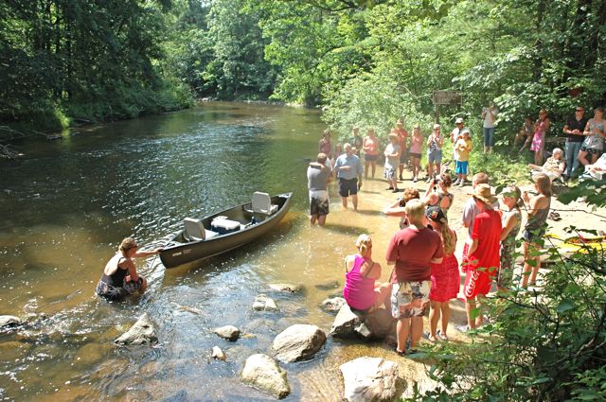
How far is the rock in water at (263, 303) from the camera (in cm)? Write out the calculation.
Endpoints: (252, 306), (277, 306)
True size ~ 38.9 cm
Size in pixels = 277 - 252 = 25 px
Focal length ~ 460 px
Depth = focal length * true size / size in pixels = 460 * 38.9 / 25 = 715.8 cm
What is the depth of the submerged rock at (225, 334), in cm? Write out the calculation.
Endpoints: (214, 329), (238, 339)
True size ~ 34.8 cm
Size in pixels = sqrt((238 - 214)**2 + (339 - 329)**2) = 26 px
Depth = focal length * true size / size in pixels = 460 * 34.8 / 26 = 615.7 cm
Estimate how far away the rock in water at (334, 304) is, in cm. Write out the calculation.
Endpoints: (320, 306), (345, 302)
True size ~ 38.5 cm
Size in pixels = sqrt((345 - 320)**2 + (306 - 302)**2) = 25 px
Depth = focal length * true size / size in pixels = 460 * 38.5 / 25 = 708.4 cm
